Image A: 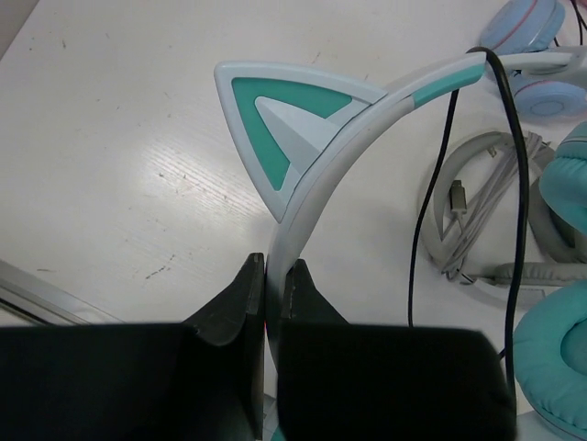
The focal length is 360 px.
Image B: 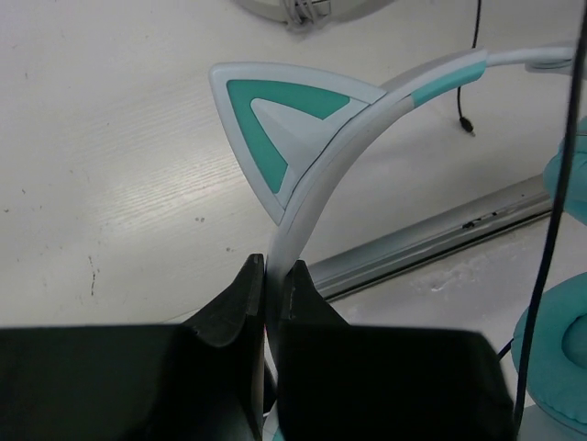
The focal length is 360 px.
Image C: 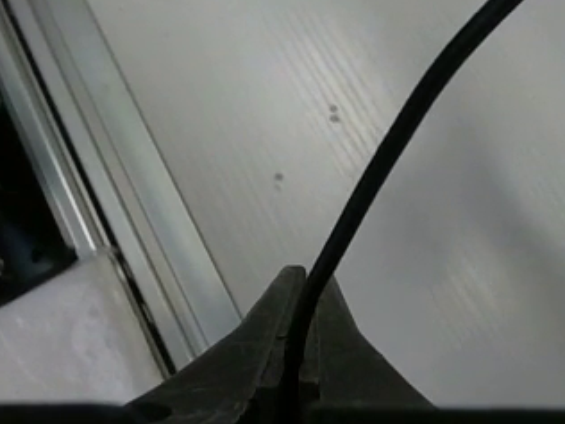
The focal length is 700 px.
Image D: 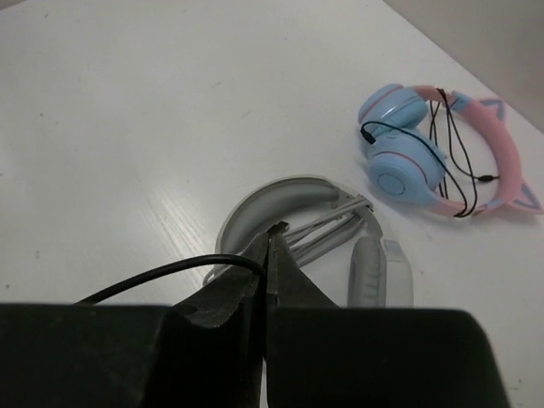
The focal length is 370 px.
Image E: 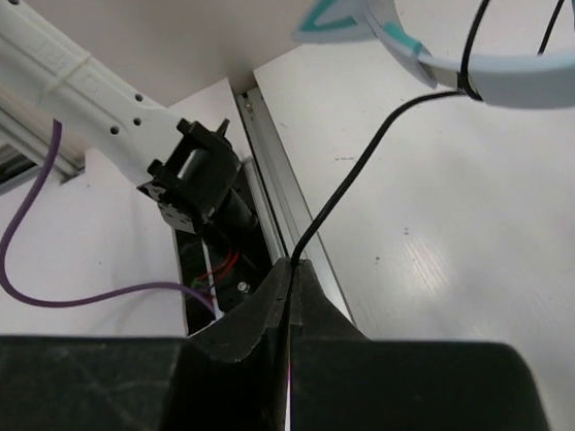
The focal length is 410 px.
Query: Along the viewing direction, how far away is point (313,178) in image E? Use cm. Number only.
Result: 48.6
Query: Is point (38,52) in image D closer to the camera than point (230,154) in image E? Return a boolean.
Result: False
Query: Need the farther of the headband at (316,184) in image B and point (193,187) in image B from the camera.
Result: point (193,187) in image B
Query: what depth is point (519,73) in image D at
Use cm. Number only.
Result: 47.4
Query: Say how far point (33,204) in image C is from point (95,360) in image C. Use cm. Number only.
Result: 8.2
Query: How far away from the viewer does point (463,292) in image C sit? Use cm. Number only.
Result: 30.9
